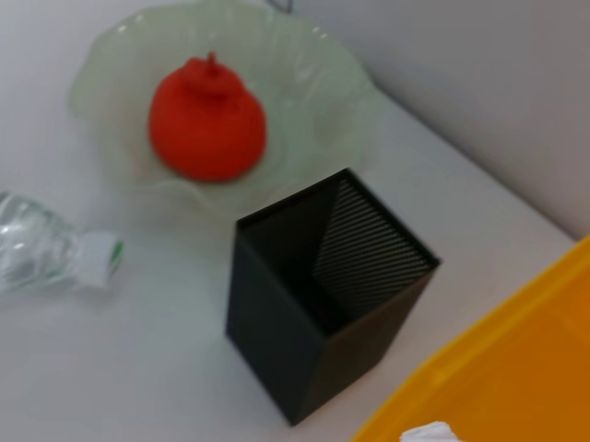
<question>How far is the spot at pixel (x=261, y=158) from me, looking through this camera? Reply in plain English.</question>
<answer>From the lens, the spot at pixel (x=261, y=158) is about 43.2cm away.</answer>
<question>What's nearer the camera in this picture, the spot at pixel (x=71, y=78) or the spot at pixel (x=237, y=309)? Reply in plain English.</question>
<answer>Of the spot at pixel (x=71, y=78) and the spot at pixel (x=237, y=309), nearest the camera position is the spot at pixel (x=237, y=309).</answer>
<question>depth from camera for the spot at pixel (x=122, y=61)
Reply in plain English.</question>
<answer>The spot at pixel (x=122, y=61) appears at a camera distance of 42.5cm.</answer>
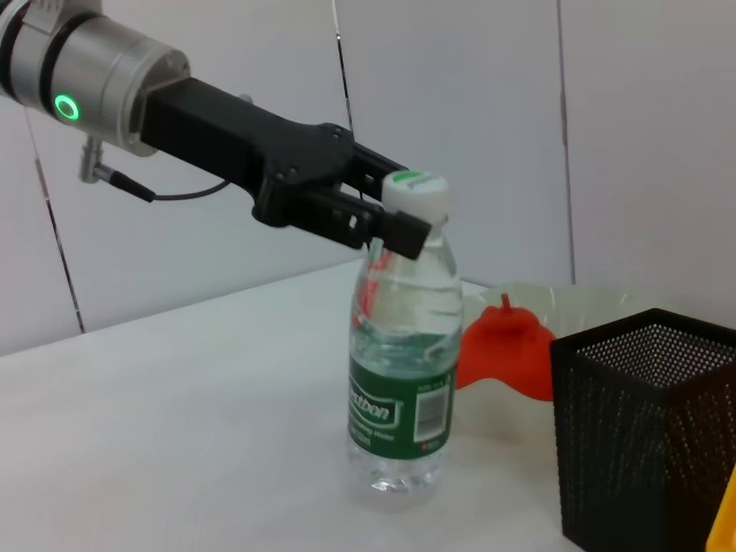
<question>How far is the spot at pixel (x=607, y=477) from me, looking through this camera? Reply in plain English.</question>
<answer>From the lens, the spot at pixel (x=607, y=477) is about 32.6cm away.</answer>
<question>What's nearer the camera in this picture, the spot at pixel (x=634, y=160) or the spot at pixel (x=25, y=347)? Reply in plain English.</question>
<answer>Of the spot at pixel (x=634, y=160) and the spot at pixel (x=25, y=347), nearest the camera position is the spot at pixel (x=634, y=160).</answer>
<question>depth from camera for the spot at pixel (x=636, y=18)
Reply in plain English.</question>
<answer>The spot at pixel (x=636, y=18) appears at a camera distance of 54.5cm.</answer>
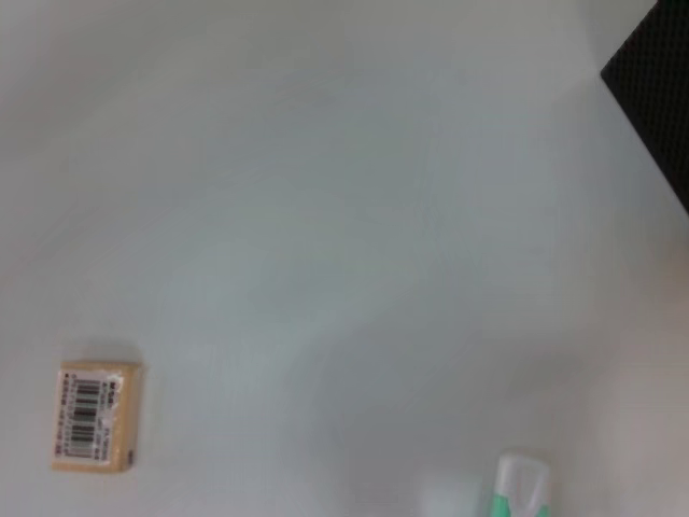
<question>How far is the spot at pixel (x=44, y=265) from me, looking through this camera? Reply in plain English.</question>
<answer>From the lens, the spot at pixel (x=44, y=265) is about 21.0cm away.</answer>
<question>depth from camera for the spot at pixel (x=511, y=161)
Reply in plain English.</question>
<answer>The spot at pixel (x=511, y=161) appears at a camera distance of 21.0cm.</answer>
